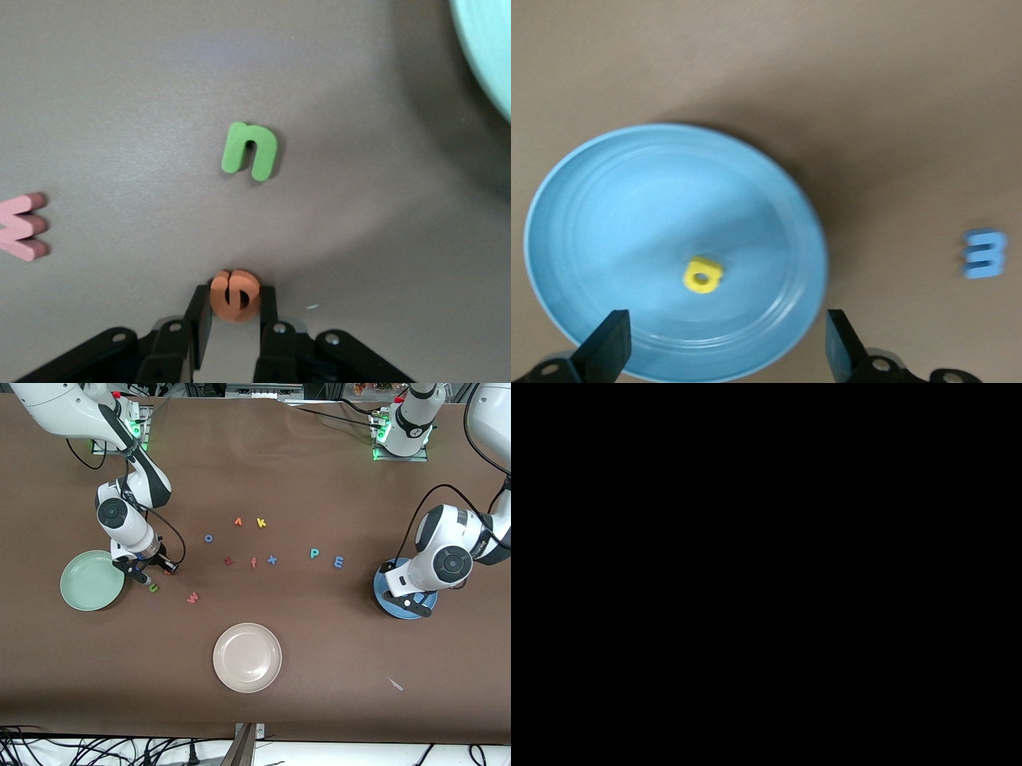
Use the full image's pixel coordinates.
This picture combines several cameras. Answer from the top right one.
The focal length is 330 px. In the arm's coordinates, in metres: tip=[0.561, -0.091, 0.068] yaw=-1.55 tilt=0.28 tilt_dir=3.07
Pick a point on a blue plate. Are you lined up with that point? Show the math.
Blue plate: at (644, 204)
Going straight down, the gripper lands at: (737, 244)
Offset right in the picture ≈ -0.062 m
Offset up in the picture ≈ 0.028 m
Picture right, in the arm's axes = (cos(yaw), sin(yaw)) = (cos(-1.55), sin(-1.55)) = (0.021, -1.000)
Picture up, in the arm's axes = (-sin(yaw), cos(yaw)) = (1.000, 0.021)
Move = offset right · picture right + offset up · picture up = -0.062 · (0.021, -1.000) + 0.028 · (1.000, 0.021) = (0.027, 0.063) m
Target = tip + move = (0.561, -0.091) + (0.027, 0.063) = (0.588, -0.028) m
Distance to move = √(0.027² + 0.063²) = 0.069 m
Lined up (within 0.02 m)? 0.069 ≥ 0.02, so no
